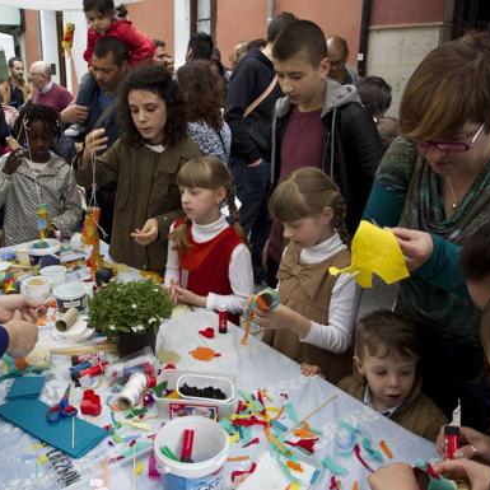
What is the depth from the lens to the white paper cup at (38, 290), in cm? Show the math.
Edges: (20, 288), (52, 288)
True span parallel to the image plane ≈ 12.8 cm
Span in the image = 52 − 20 = 32 px
Focal length ≈ 510 px
Depth = focal length × true span ÷ span in the image = 510 × 12.8 ÷ 32 = 204.0 cm
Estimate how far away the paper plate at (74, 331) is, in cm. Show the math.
Edges: (53, 338), (87, 325)
True span parallel to the image plane ≈ 13.0 cm
Span in the image = √((87 − 53)² + (338 − 325)²) = 36 px
Depth = focal length × true span ÷ span in the image = 510 × 13.0 ÷ 36 = 184.2 cm
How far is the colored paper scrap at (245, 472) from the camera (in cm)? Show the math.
Edges: (230, 478), (256, 466)
True span parallel to the image plane ≈ 6.8 cm
Span in the image = √((256 − 230)² + (478 − 466)²) = 29 px
Depth = focal length × true span ÷ span in the image = 510 × 6.8 ÷ 29 = 119.6 cm
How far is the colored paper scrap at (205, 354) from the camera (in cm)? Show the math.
Edges: (189, 352), (220, 355)
True span parallel to the image plane ≈ 10.6 cm
Span in the image = √((220 − 189)² + (355 − 352)²) = 31 px
Depth = focal length × true span ÷ span in the image = 510 × 10.6 ÷ 31 = 174.4 cm
